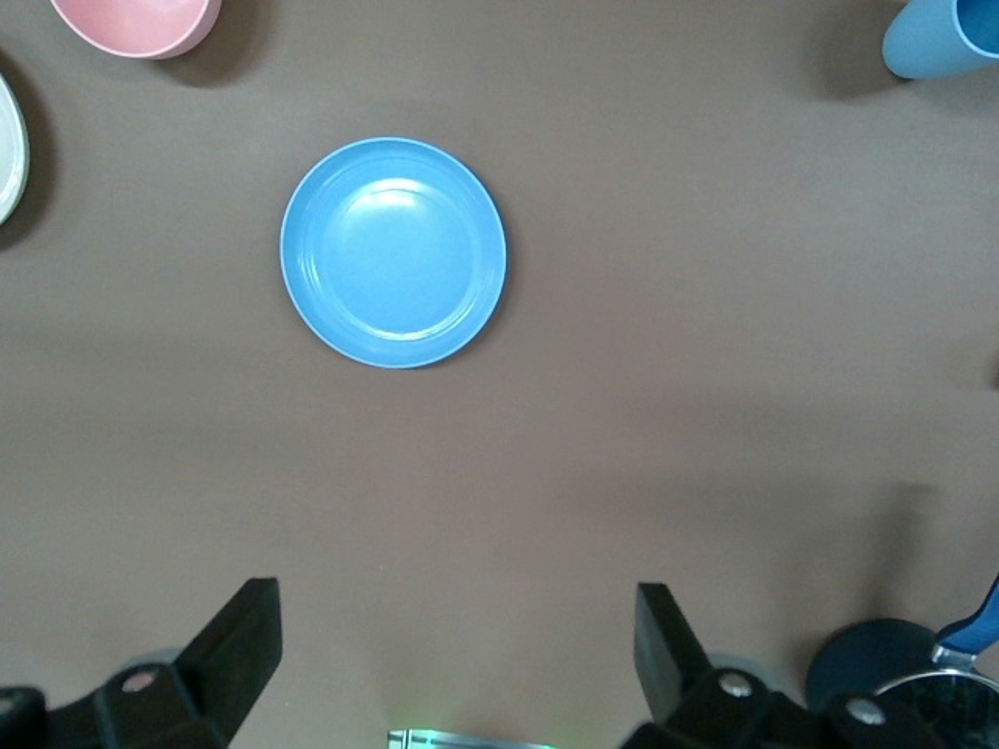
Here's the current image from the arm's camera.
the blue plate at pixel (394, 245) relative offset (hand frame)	left 3.3 in, up 5.2 in, forward 15.6 in
